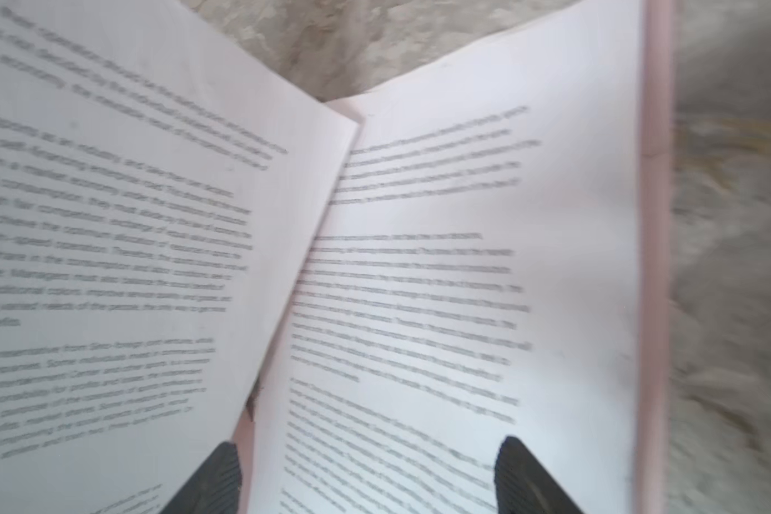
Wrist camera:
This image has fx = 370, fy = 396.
How far must the arm move sideways so the gripper is aligned with the flat sheet @ (457,269)? right: 1.7 in
Robot, how far forward along the approach axis is the flat sheet @ (457,269) from your fingertips? 3.0 in
